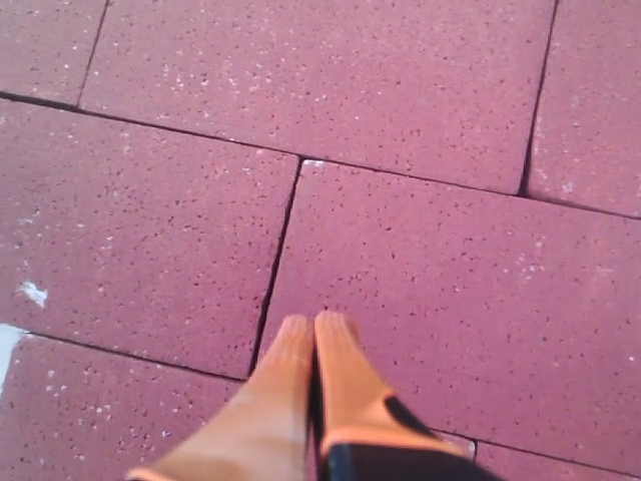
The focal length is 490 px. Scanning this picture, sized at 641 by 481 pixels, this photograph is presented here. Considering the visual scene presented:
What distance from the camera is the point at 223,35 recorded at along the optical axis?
0.27 m

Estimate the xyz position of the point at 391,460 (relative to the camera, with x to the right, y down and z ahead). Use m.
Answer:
(0.009, 0.031, 0.063)

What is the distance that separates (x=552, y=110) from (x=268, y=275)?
167mm

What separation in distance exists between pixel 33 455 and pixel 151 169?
0.513ft

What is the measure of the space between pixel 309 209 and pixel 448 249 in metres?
0.07

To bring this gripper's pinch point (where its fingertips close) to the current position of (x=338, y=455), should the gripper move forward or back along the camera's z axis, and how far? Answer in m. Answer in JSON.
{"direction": "back", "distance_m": 0.056}

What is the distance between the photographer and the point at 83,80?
0.913ft

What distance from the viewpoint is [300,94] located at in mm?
266

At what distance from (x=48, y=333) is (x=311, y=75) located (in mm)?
195

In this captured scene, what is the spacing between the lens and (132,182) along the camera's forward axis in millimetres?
268

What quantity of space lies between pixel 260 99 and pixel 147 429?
0.18 m

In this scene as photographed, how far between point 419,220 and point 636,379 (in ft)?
0.41

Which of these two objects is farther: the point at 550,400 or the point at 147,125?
the point at 147,125

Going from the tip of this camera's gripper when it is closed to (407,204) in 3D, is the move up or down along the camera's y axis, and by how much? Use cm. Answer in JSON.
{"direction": "up", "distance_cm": 3.9}

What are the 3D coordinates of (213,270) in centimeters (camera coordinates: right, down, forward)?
(-5.5, 2.7, 25.8)

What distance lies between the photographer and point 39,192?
272 millimetres

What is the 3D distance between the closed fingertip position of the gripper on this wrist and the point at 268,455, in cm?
5.7

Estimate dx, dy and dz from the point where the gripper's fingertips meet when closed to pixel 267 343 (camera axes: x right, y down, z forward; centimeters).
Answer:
(-2.6, 3.1, 13.1)

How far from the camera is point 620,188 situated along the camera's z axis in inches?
9.67

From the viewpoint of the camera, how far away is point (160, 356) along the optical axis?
0.838 ft

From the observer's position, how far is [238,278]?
25.7 cm

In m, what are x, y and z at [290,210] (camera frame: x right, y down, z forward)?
(-0.015, -0.004, 0.259)

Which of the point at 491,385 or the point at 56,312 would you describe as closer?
the point at 491,385

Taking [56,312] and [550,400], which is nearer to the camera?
[550,400]

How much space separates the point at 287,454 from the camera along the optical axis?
0.209ft
